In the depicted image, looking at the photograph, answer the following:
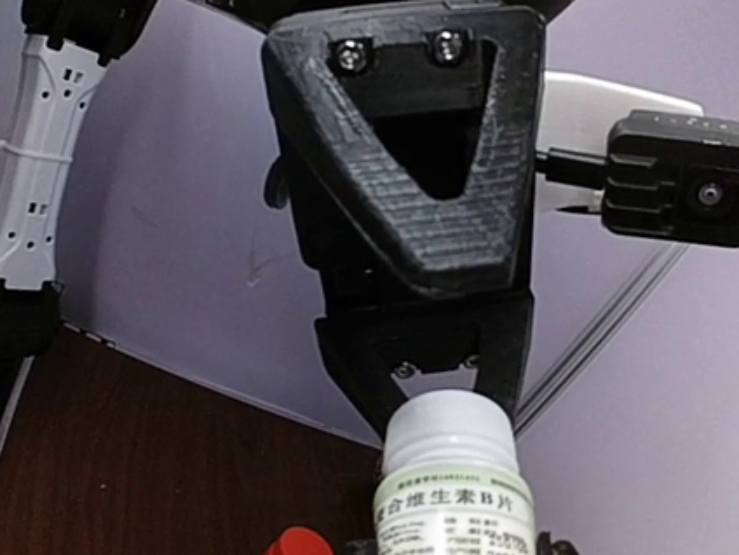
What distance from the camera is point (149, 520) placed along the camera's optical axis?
1.678 feet

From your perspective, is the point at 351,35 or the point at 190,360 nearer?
the point at 351,35

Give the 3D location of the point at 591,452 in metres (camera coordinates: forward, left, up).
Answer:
(0.827, -0.330, -0.270)

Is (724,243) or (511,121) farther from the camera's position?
(724,243)

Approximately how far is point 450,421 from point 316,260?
83 mm

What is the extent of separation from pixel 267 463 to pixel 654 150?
62.6 cm

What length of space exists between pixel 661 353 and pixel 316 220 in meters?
0.782

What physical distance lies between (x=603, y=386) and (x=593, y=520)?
8.36 inches

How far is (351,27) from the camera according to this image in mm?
126

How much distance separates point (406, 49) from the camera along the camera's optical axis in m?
0.125

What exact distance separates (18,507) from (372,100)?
1.609ft

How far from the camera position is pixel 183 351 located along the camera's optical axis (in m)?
0.772

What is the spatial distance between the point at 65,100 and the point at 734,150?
1.428ft

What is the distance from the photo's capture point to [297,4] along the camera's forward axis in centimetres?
23.5

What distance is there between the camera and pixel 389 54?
0.126 metres

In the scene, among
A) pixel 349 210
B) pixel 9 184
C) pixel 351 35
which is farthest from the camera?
pixel 9 184

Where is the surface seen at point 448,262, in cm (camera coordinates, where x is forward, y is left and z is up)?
(8.6, -1.2, 0.2)

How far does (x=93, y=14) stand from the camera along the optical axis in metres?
0.372

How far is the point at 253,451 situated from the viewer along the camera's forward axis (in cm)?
68.7

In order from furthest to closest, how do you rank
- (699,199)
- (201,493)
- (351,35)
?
(201,493) > (699,199) > (351,35)

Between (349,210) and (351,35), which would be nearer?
(349,210)

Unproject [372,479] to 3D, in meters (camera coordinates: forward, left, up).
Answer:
(0.780, 0.001, -0.274)

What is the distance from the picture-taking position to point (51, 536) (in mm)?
429
